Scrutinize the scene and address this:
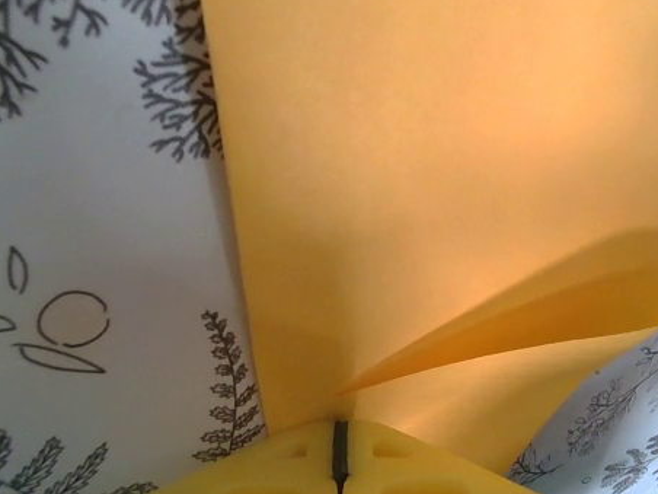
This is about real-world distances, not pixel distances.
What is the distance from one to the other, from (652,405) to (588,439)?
31 millimetres

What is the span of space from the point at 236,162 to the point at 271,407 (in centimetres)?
3.8

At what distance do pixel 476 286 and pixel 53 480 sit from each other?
0.225 ft

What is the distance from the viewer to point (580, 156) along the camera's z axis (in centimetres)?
9.8

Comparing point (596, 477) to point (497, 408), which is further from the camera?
point (596, 477)

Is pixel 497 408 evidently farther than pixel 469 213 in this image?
Yes

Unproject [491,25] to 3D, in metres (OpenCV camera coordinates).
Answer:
(0.022, -0.030, 0.076)

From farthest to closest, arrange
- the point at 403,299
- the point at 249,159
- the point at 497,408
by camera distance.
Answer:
the point at 497,408, the point at 403,299, the point at 249,159

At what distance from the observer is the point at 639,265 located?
0.121 m

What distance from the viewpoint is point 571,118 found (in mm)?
92

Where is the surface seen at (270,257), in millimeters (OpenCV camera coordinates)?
(-7, 1, 72)

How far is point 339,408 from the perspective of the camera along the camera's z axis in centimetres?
9.1

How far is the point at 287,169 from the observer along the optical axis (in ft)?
0.224

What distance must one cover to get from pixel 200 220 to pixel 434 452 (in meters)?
0.044

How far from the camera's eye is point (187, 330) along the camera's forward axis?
0.233 ft

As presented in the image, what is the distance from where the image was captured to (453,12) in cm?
7.2

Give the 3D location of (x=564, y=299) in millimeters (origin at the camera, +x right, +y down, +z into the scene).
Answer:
(47, 10, 112)

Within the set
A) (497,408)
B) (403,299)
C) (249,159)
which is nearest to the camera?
(249,159)

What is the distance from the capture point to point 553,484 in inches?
6.04

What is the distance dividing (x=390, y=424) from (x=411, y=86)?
0.058 m

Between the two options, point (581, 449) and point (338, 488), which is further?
point (581, 449)

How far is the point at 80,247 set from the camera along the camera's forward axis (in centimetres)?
6.0

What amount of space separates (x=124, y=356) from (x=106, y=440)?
0.041 ft
